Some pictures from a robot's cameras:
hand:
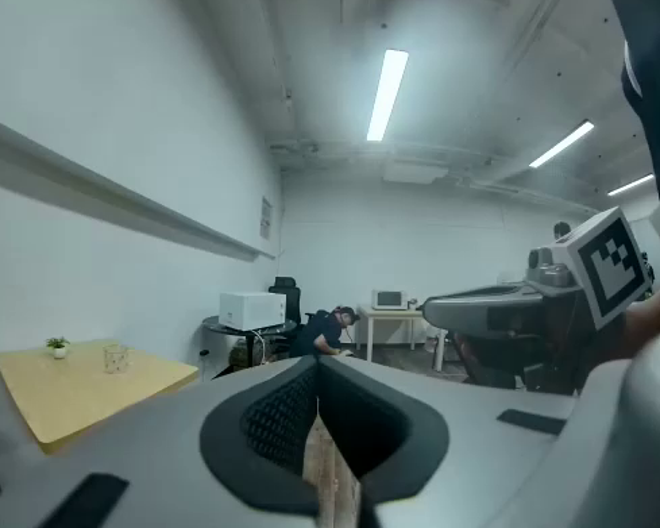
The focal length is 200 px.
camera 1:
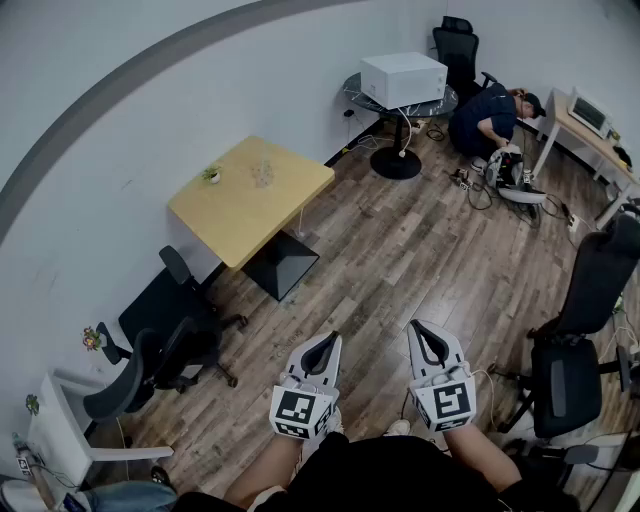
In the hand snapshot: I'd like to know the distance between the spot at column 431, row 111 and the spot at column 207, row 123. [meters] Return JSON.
{"value_m": 2.49}
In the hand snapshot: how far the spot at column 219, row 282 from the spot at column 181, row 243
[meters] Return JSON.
{"value_m": 0.66}
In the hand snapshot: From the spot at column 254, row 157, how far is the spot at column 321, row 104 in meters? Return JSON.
{"value_m": 1.02}
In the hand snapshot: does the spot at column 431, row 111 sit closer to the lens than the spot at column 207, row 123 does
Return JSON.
{"value": false}
